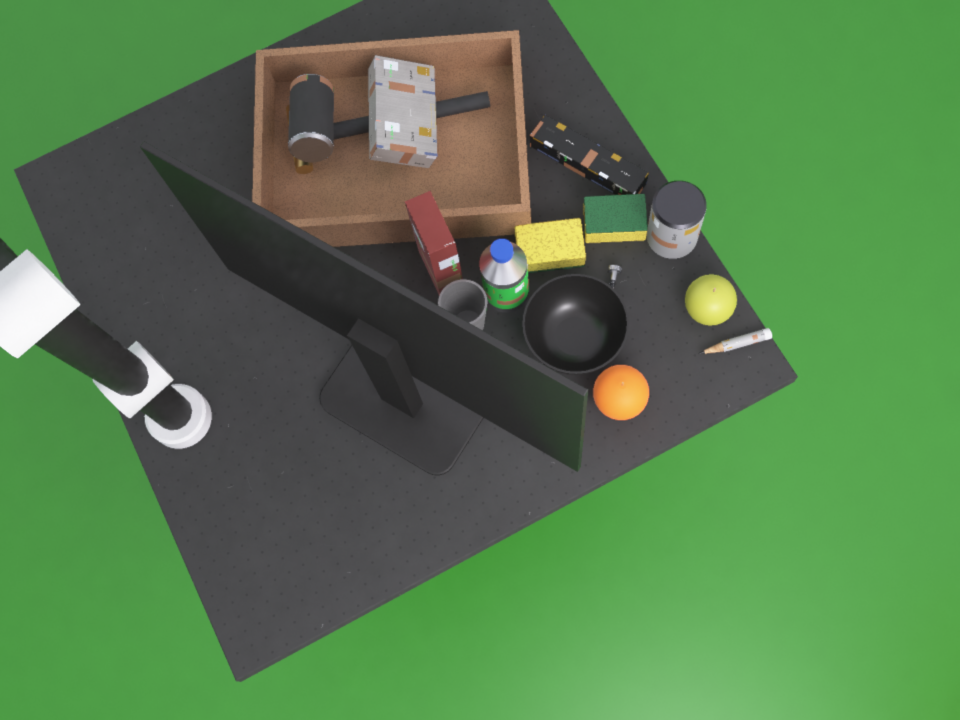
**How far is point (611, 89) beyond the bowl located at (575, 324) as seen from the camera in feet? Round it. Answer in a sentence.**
The depth of point (611, 89) exceeds that of the bowl located at (575, 324) by 3 feet.

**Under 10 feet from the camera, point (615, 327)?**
Yes.

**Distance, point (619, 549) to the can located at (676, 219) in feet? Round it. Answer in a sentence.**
The real-world distance between point (619, 549) and the can located at (676, 219) is approximately 3 feet.

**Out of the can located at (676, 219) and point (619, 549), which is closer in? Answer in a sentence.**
Between the can located at (676, 219) and point (619, 549), the lens is nearest to the can located at (676, 219).

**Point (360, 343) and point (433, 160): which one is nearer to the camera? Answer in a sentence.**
Of point (360, 343) and point (433, 160), the shallower in depth is point (360, 343).

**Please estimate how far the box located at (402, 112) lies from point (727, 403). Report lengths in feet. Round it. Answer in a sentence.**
Going straight from the box located at (402, 112) to point (727, 403) covers 2 feet.

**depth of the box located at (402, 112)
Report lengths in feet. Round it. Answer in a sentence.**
The image puts the box located at (402, 112) at a depth of 5 feet.

